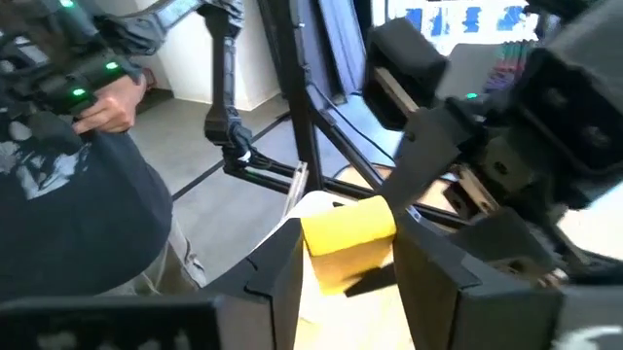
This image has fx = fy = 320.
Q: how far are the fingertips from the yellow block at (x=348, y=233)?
1.2 cm
